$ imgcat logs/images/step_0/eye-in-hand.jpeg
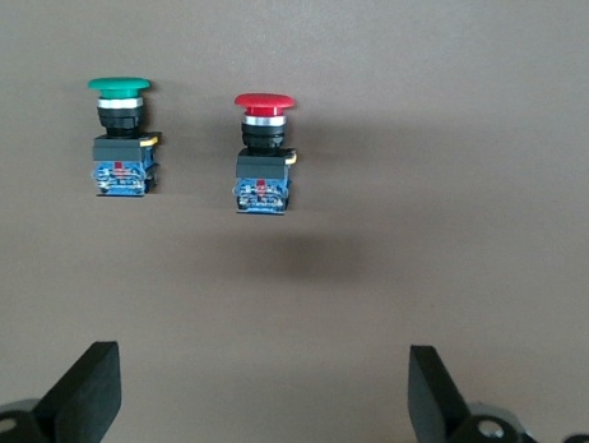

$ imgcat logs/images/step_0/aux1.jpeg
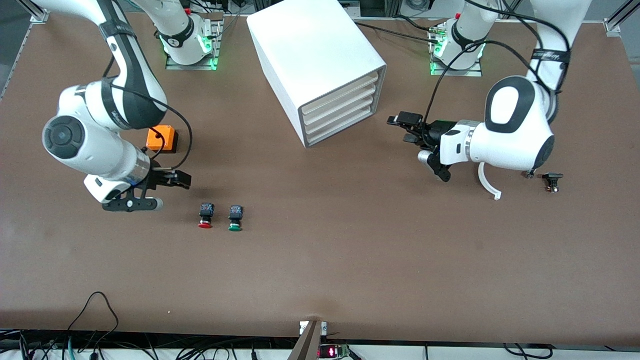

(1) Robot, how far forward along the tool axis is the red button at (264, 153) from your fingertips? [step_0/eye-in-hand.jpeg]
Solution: 17.0 centimetres in the pointing direction.
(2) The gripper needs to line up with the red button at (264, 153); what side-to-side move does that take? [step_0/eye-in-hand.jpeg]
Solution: Around 1.2 centimetres to the left.
